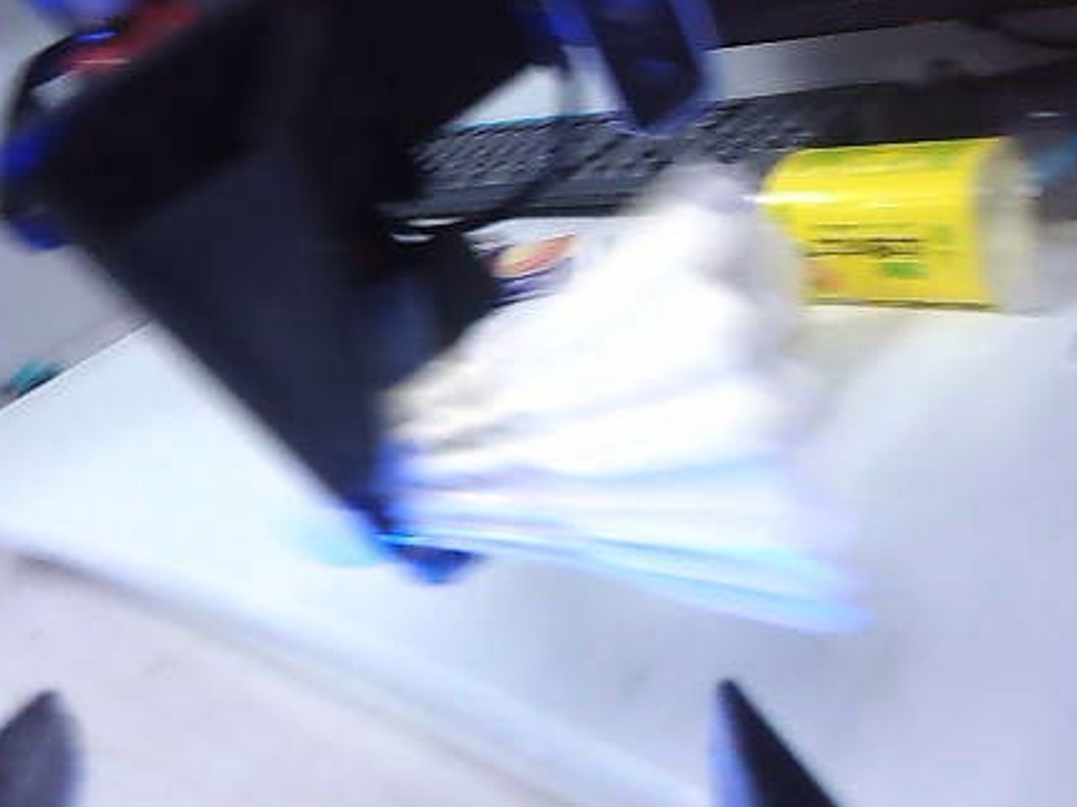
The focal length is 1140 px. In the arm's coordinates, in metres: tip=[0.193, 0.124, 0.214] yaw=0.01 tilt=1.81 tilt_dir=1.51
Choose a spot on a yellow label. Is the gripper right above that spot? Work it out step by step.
Yellow label: at (884, 220)
Where the gripper would land: below the image
Gap right in the image ~ 0.128 m
Gap up in the image ~ 0.346 m
Image right, in the arm's axes = (cos(yaw), sin(yaw)) = (cos(0.01), sin(0.01)) = (1.000, 0.010)
Image up, in the arm's axes = (-sin(yaw), cos(yaw)) = (-0.010, 1.000)
Move = gap right * image right + gap up * image up = 0.128 * (1.000, 0.010) + 0.346 * (-0.010, 1.000) = (0.125, 0.347) m
Target = tip + move = (0.193, 0.124) + (0.125, 0.347) = (0.318, 0.471) m
Length of the move = sqrt(0.125**2 + 0.347**2) = 0.369 m
Lined up (within 0.02 m)? 0.369 >= 0.02, so no
